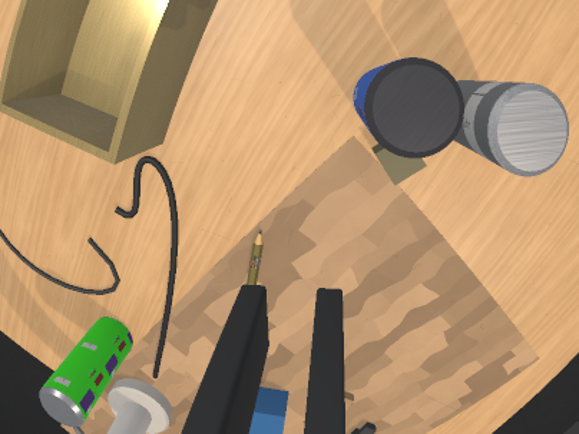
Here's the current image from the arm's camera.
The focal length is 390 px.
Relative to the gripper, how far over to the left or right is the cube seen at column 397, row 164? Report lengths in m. Right 0.060 m.
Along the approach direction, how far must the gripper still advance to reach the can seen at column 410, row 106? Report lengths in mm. Around 106 mm.
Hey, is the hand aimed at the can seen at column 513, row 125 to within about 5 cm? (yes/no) No.
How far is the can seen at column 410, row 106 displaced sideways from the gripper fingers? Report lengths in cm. Right 4.9 cm.
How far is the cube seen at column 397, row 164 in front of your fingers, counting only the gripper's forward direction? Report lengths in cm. Around 20.9 cm.
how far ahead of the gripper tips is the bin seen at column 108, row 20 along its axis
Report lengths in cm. Around 23.7 cm.
